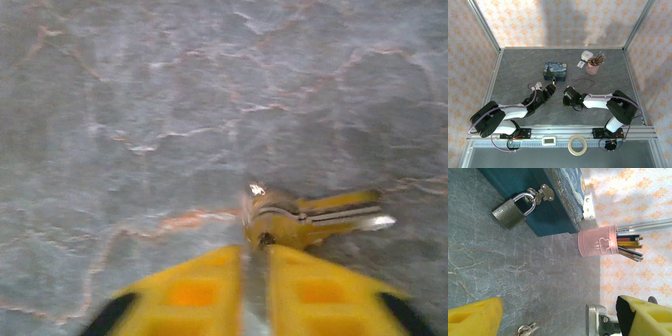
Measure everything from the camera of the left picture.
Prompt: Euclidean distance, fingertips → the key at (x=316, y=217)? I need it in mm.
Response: 22 millimetres

